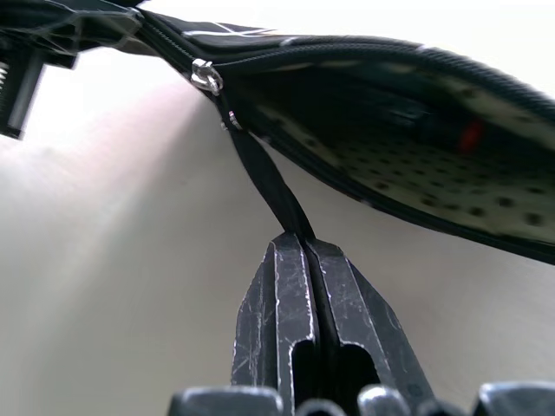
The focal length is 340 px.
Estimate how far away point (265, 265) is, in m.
0.075
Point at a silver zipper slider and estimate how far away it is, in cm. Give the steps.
Position in the image: (205, 78)
Edge pixels: (192, 69), (223, 83)
Span in the image = √((223 − 192)² + (83 − 69)²) = 34 px
Real span ≈ 1.1 cm
Depth = focal length × real span ÷ span in the image = 340 × 1.1 ÷ 34 = 11.0 cm
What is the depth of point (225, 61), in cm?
10.3
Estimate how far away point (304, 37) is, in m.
0.086
